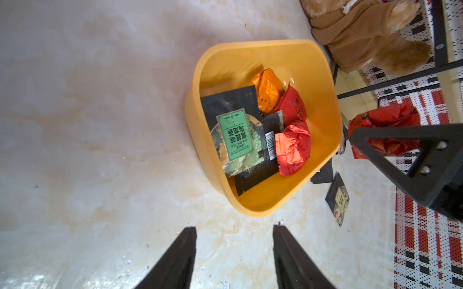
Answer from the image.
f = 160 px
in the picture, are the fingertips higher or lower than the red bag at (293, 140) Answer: Lower
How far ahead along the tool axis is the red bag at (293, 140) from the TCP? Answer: About 12.8 centimetres
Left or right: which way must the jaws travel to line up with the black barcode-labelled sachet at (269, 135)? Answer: Right
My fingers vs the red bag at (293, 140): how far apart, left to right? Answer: Right: 7.8 centimetres
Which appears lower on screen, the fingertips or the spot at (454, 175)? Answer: The fingertips
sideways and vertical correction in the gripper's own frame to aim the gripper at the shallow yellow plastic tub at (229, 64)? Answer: Left: 0.5 centimetres, up: 7.9 centimetres
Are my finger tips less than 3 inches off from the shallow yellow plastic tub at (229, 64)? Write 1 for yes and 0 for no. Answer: 0
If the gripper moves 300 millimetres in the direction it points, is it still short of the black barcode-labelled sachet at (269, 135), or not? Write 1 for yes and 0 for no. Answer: 0
